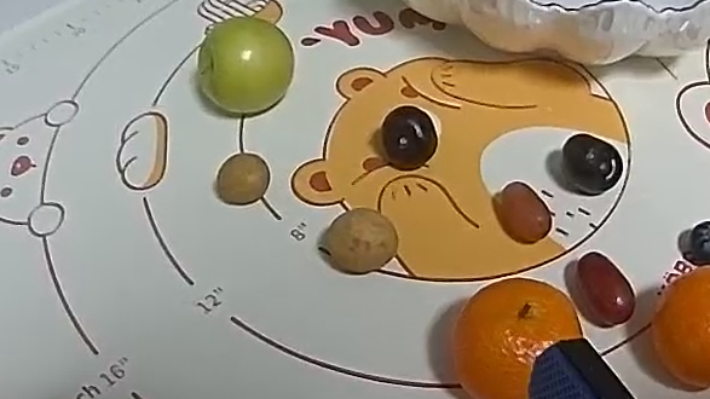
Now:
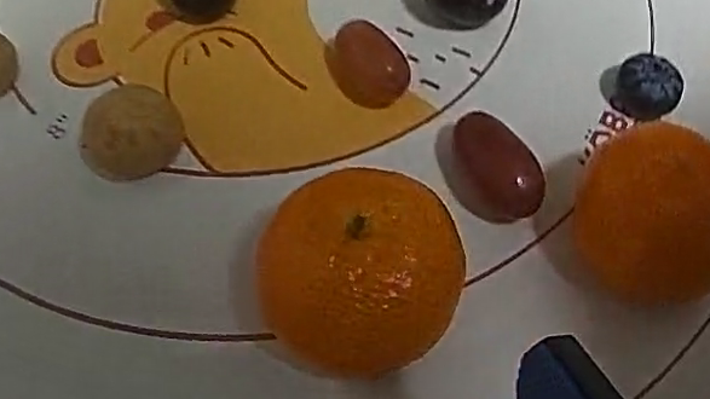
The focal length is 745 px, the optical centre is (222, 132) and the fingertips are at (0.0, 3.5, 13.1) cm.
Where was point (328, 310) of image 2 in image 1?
[503, 366]
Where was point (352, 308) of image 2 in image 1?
[517, 366]
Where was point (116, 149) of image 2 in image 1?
[356, 252]
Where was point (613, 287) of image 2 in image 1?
[673, 373]
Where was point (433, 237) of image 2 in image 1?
[568, 326]
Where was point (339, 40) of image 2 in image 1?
[504, 194]
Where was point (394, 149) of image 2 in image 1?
[538, 272]
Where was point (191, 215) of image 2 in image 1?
[398, 302]
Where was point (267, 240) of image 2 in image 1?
[461, 320]
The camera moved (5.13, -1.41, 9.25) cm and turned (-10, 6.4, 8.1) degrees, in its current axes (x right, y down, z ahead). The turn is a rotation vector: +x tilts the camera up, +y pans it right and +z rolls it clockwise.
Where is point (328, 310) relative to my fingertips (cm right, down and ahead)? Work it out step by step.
In image 1: (503, 366)
Lens distortion: too large to triangulate
Depth: about 14.9 cm
Right of the camera = (x - centre x) * depth / focal length = (328 - 222) * 14.9 / 745 = 2.1 cm
Down from the camera = (y - centre y) * depth / focal length = (310 - 132) * 14.9 / 745 = 3.6 cm
Offset = (right, down, depth) - fingertips = (2.1, 3.6, 14.9) - (0.0, 3.5, 13.1) = (2.1, 0.1, 1.8) cm
Between the fingers? no
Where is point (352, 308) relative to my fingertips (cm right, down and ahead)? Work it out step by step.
In image 1: (517, 366)
Lens distortion: too large to triangulate
Depth: about 14.8 cm
Right of the camera: about 2.7 cm
Down from the camera: about 3.6 cm
Offset = (right, down, depth) - fingertips = (2.7, 3.6, 14.8) - (0.0, 3.5, 13.1) = (2.7, 0.1, 1.7) cm
Between the fingers? no
